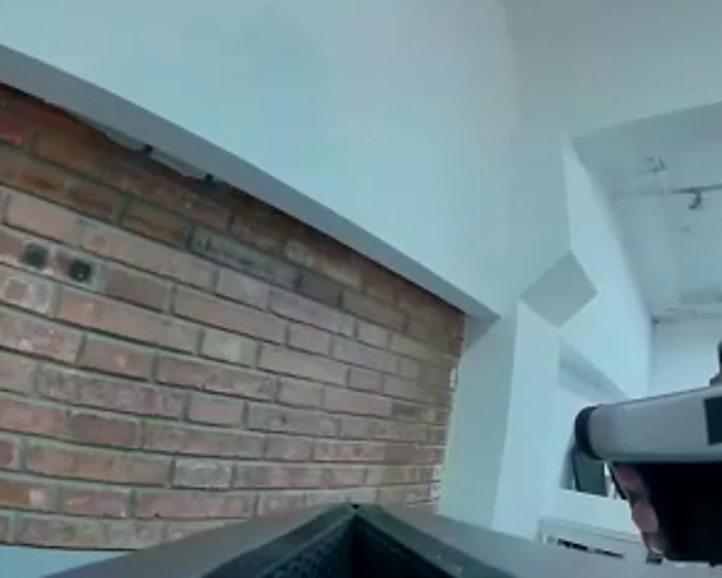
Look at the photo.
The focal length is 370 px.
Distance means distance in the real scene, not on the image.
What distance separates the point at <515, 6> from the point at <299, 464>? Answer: 89.2 in.
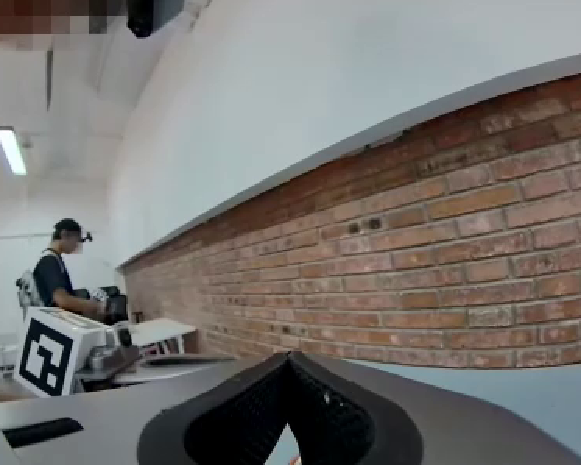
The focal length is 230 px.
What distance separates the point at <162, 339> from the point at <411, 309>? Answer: 58.6 in.
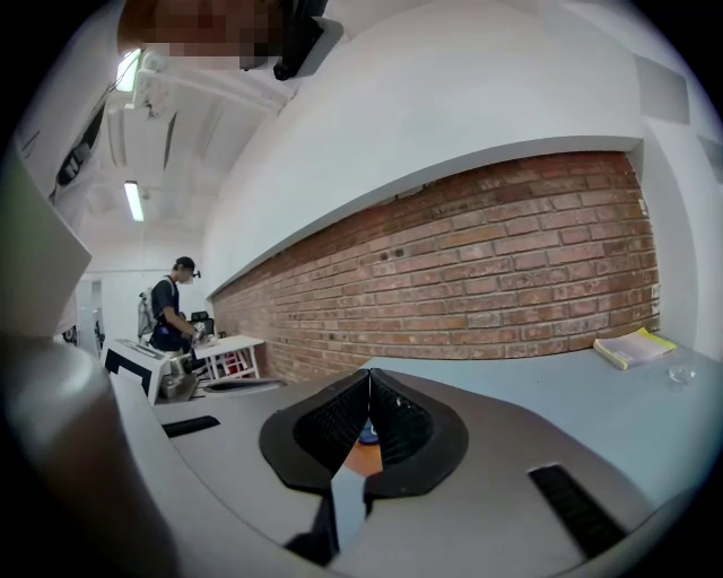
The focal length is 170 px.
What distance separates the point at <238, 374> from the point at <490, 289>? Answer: 73.1 in.
